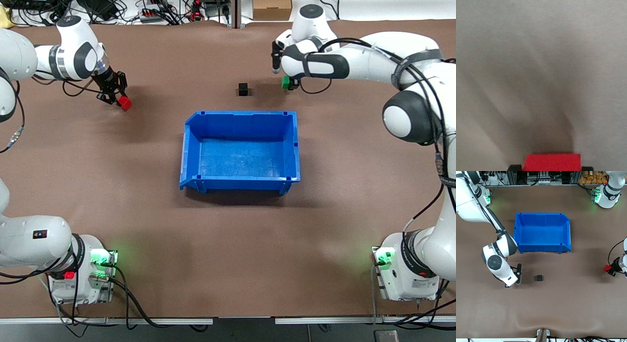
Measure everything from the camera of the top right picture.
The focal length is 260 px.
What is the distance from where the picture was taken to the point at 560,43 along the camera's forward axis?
157 millimetres

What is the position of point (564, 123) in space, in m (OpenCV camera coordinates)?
(0.015, 0.025, 0.168)

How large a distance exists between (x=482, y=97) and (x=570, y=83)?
0.056 meters

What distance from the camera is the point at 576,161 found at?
153mm

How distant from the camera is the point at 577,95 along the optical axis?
16.2 centimetres

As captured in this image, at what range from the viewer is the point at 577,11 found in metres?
0.152

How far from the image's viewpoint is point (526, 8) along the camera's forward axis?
0.156 m

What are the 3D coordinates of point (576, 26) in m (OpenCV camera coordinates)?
(0.021, -0.035, 0.154)

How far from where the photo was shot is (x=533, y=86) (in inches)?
6.49

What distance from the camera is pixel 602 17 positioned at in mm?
151

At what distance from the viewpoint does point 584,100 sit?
16.2 cm

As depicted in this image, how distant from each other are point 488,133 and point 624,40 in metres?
0.104

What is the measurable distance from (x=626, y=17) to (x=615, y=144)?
3.11 inches

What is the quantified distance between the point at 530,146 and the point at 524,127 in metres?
0.014

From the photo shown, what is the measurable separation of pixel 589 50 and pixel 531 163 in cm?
7.6

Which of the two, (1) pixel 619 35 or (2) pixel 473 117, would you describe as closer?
(1) pixel 619 35

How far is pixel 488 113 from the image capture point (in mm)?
173

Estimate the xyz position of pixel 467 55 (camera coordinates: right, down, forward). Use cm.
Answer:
(-4.5, -1.9, 16.8)

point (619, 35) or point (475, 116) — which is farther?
point (475, 116)
